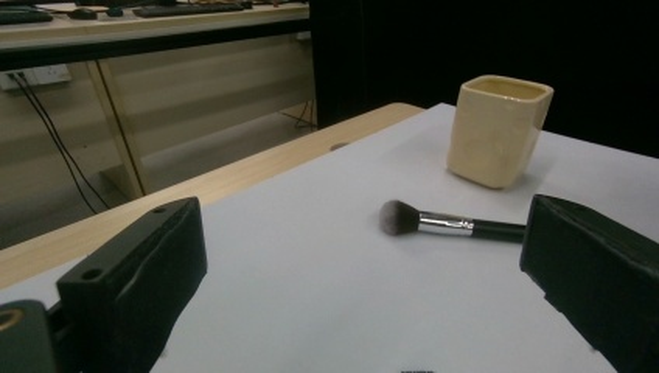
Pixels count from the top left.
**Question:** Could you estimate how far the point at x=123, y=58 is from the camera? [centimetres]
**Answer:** 120.7 cm

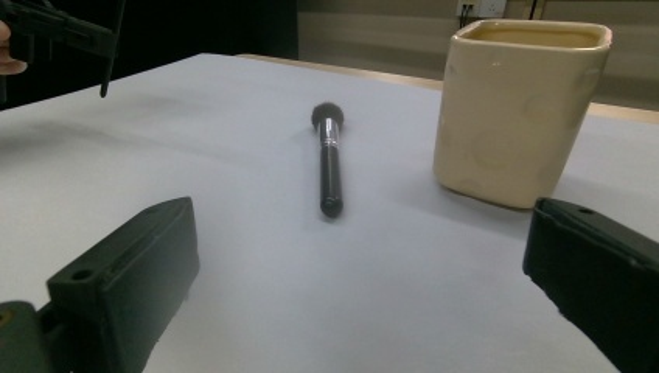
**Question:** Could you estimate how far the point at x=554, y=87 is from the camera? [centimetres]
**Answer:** 18.1 cm

